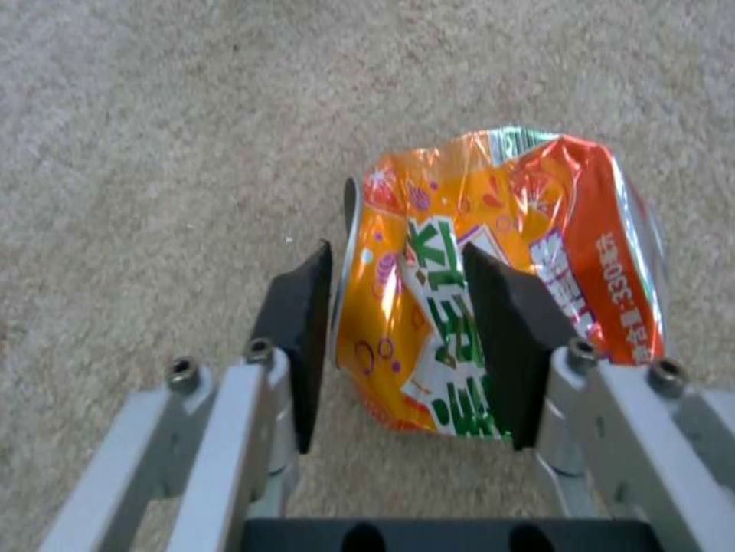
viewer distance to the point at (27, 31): 20 centimetres.
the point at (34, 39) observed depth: 20 centimetres.
